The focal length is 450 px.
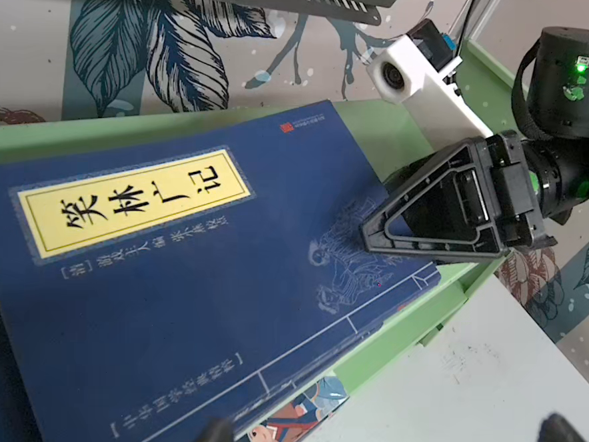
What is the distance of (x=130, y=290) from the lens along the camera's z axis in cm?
21.2

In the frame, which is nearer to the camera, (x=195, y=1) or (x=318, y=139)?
(x=318, y=139)

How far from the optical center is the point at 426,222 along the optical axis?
0.283 meters

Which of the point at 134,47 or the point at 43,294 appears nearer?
the point at 43,294

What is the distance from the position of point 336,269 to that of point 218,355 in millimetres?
76

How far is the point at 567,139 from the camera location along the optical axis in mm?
275

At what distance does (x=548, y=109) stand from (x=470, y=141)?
0.253 feet

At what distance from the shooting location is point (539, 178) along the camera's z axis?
26.8 cm

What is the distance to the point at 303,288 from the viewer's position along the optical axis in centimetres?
23.9

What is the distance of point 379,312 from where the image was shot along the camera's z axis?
0.798 feet

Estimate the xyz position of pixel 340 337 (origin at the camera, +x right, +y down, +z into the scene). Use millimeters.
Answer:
(25, 54, 230)

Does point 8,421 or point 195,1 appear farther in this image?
point 195,1

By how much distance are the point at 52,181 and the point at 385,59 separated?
0.187 metres

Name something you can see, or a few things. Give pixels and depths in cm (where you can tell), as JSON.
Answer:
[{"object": "top book", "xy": [175, 287], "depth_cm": 21.9}, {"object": "cartoon book", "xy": [294, 416]}]

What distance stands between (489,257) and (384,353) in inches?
9.24

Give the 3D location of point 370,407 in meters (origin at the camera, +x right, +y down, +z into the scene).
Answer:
(0.097, 0.209, 0.558)

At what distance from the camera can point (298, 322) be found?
0.228 meters

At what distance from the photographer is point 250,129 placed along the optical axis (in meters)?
0.285
